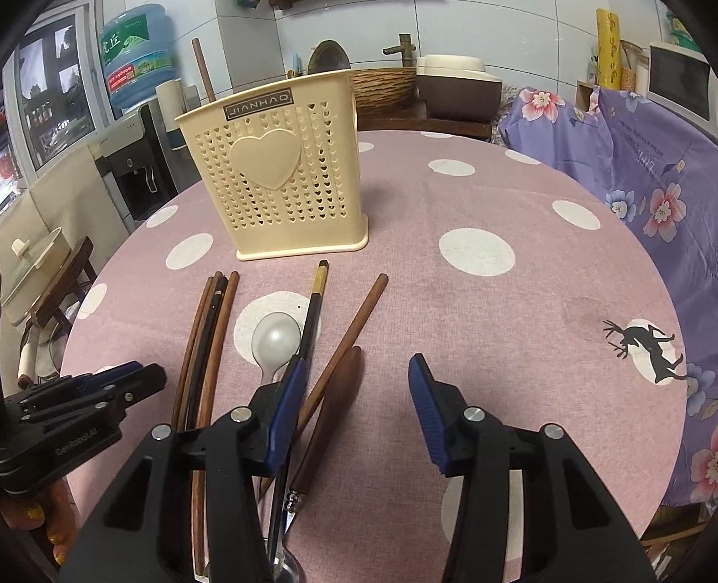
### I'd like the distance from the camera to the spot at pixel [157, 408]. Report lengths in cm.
About 15.6cm

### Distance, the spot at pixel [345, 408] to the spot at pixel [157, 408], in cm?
About 14.5cm

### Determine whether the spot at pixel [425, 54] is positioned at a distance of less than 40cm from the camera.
No

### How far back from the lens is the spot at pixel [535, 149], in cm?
About 54.6cm

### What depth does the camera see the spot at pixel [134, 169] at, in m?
About 0.664m

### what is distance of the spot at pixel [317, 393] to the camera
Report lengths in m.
About 0.158m

